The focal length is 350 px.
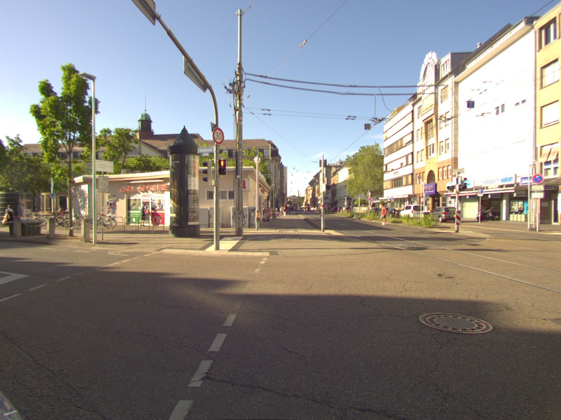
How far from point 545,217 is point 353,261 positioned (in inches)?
1142

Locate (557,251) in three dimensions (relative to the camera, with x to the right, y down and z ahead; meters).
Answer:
(8.00, 1.16, 10.66)

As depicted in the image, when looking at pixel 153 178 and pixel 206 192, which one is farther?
pixel 153 178

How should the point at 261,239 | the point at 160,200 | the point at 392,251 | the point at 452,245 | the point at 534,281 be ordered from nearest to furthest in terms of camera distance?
the point at 534,281 < the point at 392,251 < the point at 452,245 < the point at 261,239 < the point at 160,200

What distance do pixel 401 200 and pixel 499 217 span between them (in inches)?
1294

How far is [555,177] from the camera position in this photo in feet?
89.3

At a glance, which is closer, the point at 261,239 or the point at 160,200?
the point at 261,239

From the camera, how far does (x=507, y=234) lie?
17241mm

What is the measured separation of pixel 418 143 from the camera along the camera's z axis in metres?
54.6

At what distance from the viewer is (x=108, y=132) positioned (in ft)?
120

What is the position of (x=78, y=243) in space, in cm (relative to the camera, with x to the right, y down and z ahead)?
(-856, 136, 1435)

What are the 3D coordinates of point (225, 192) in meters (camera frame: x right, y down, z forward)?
(-3.77, -1.16, 23.75)

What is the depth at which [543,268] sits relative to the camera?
26.1 feet

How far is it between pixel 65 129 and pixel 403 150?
55090 mm

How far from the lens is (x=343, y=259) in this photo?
30.7ft

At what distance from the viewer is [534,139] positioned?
30.2 metres

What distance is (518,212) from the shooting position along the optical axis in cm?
3256

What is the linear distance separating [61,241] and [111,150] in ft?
84.5

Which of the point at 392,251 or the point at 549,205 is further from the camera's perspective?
the point at 549,205

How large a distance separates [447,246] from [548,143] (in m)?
24.0

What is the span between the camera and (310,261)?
8.95 meters

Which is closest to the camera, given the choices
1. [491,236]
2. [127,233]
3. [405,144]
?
[491,236]

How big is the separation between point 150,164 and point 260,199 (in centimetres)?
1409
